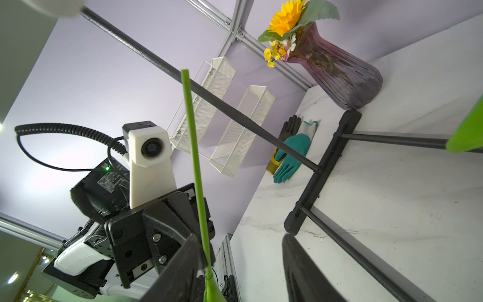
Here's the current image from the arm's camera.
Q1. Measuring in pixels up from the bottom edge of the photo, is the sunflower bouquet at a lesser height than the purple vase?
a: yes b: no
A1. b

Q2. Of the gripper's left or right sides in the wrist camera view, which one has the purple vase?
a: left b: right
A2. b

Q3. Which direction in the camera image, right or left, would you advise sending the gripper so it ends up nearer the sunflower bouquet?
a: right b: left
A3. a

